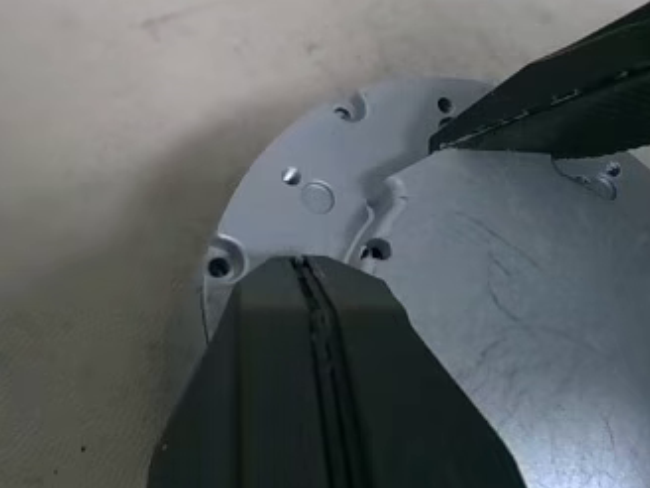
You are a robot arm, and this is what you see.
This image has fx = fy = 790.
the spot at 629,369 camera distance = 11 centimeters.
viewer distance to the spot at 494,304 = 11 centimeters.
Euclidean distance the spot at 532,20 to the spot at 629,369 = 11 centimeters.
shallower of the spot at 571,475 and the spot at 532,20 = The spot at 571,475.
